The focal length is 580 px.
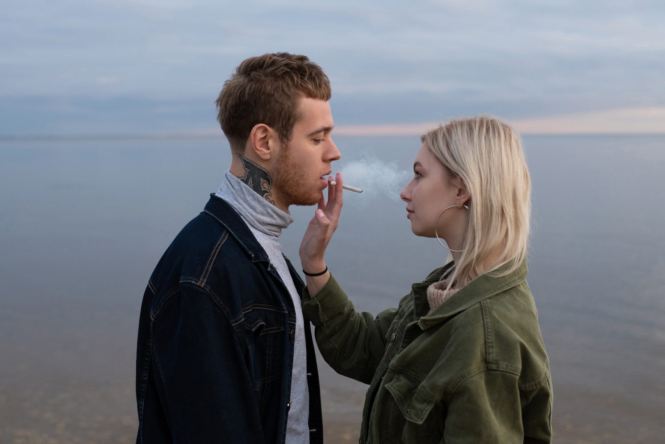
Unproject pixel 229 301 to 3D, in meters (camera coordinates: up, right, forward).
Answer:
(-0.36, -0.47, 2.68)

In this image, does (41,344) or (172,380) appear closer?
(172,380)

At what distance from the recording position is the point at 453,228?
289 cm

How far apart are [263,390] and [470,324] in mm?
1126

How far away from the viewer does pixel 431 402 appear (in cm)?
240

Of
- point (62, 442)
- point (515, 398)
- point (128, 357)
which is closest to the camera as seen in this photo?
point (515, 398)

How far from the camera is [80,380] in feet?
26.2

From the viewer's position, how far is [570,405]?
7.68 meters

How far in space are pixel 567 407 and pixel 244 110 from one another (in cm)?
651

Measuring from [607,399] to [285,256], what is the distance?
254 inches

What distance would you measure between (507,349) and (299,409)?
1.32 metres

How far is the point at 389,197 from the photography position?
12.8 feet

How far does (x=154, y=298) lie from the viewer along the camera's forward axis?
2724 millimetres

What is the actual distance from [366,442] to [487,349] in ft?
3.33

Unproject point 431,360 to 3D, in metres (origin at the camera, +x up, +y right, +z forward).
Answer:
(-0.61, 0.43, 2.56)

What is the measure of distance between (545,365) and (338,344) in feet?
4.42

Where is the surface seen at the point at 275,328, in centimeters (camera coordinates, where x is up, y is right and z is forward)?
(-54, -28, 295)

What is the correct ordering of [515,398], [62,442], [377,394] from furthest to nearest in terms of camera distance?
[62,442]
[377,394]
[515,398]

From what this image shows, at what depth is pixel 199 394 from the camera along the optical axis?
253 centimetres

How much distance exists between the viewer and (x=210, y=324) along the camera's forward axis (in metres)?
2.57

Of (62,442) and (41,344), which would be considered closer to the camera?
(62,442)

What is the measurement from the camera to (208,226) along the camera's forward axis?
114 inches

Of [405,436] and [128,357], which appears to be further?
[128,357]
